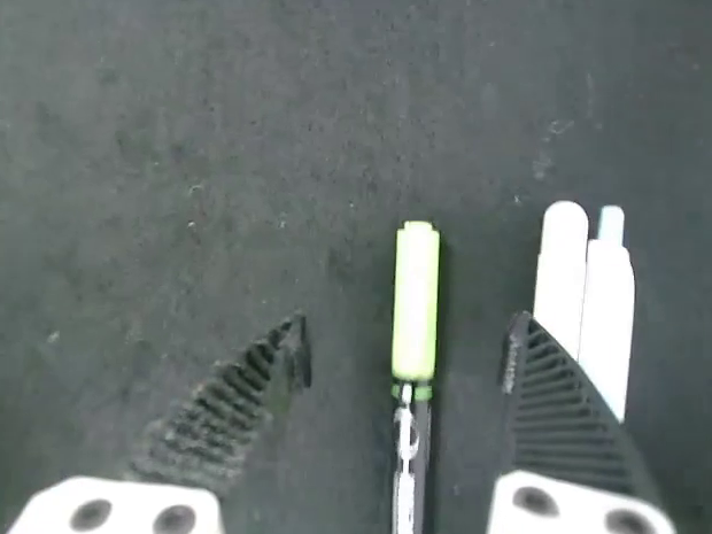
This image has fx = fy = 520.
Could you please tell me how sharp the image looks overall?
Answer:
Somewhat soft and blurry
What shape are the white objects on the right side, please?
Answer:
They are long and slender with rounded ends.
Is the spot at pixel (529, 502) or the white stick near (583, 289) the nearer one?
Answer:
The spot at pixel (529, 502).
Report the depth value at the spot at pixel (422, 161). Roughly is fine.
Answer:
15cm.
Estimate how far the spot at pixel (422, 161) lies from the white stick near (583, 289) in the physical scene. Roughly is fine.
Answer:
6cm.
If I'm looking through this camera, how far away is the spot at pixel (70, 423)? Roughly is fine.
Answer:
15cm.
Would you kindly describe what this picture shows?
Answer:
Two dark, ridged gripper fingers with white mounts reach over a dark surface, with a green-capped pen or marker between them and white pen-like objects to the right.
